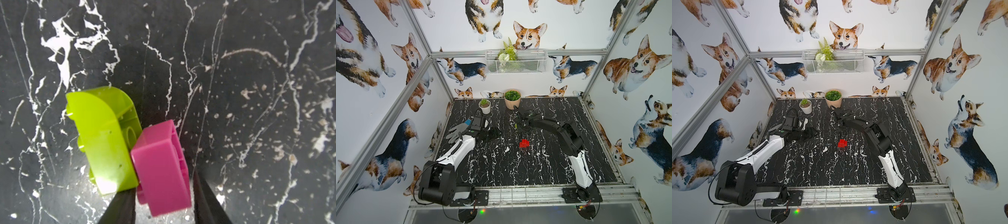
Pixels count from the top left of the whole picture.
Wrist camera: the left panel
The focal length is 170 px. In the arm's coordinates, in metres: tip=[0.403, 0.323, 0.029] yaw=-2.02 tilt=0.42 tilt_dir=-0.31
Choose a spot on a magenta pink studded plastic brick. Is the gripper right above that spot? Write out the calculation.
Magenta pink studded plastic brick: at (158, 158)
Where the gripper would land: (167, 183)
Offset right in the picture ≈ -0.003 m
Offset up in the picture ≈ 0.024 m
Picture right, in the arm's axes = (cos(yaw), sin(yaw)) = (cos(-2.02), sin(-2.02)) = (-0.434, -0.901)
Picture up, in the arm's axes = (-sin(yaw), cos(yaw)) = (0.901, -0.434)
Move = offset right × picture right + offset up × picture up = -0.003 × (-0.434, -0.901) + 0.024 × (0.901, -0.434) = (0.023, -0.008) m
Target = tip + move = (0.403, 0.323) + (0.023, -0.008) = (0.426, 0.315) m
Distance to move = √(0.023² + (-0.008)²) = 0.024 m
Lined up (within 0.02 m)? 0.024 ≥ 0.02, so no
